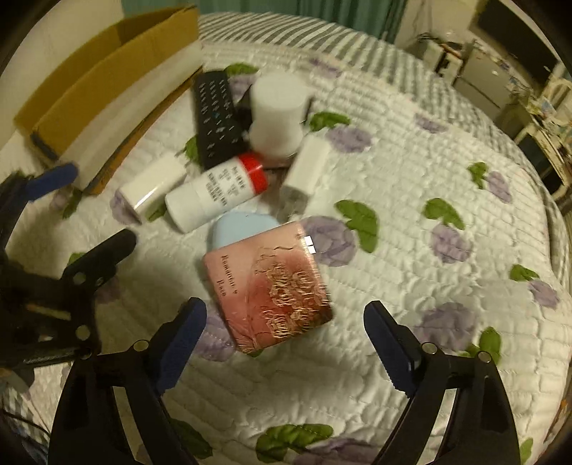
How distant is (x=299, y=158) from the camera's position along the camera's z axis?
0.495 feet

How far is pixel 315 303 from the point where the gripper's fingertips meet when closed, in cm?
1.8

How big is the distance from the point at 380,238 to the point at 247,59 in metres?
0.26

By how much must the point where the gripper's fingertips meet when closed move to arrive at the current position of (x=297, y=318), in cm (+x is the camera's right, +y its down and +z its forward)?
(0.6, 1.2, 0.2)

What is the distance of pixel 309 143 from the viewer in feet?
0.51

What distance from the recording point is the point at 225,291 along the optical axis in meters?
0.13

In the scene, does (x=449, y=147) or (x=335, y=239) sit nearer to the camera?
(x=335, y=239)

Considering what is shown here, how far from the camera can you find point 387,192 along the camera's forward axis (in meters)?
0.18

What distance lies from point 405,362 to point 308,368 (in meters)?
0.07

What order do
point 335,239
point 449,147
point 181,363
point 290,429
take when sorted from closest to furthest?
point 181,363, point 290,429, point 335,239, point 449,147

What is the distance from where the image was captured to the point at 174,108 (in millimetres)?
200

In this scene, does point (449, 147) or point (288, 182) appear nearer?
point (288, 182)

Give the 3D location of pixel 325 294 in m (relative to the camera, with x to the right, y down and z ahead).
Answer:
(0.026, 0.034, 0.135)

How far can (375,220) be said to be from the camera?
0.17 m

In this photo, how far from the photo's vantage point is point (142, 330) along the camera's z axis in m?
0.13

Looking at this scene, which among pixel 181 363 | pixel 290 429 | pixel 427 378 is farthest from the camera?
pixel 290 429

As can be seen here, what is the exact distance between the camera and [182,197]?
0.15m

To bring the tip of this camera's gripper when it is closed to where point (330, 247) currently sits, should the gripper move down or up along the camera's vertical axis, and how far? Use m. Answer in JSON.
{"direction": "up", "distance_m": 0.031}

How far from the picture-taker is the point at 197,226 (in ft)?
0.53

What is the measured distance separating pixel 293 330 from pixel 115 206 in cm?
18.9

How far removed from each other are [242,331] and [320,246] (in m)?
0.08

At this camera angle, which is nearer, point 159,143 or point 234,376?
point 234,376

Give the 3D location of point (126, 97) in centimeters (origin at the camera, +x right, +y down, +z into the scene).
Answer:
(-14.3, -12.8, 12.8)

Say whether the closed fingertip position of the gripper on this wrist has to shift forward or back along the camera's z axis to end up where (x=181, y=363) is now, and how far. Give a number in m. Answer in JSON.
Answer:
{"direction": "back", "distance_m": 0.056}

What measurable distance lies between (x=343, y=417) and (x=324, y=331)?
2.39 inches

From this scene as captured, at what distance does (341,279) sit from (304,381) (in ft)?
0.24

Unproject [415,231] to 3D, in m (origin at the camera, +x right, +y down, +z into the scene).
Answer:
(0.109, -0.008, 0.161)
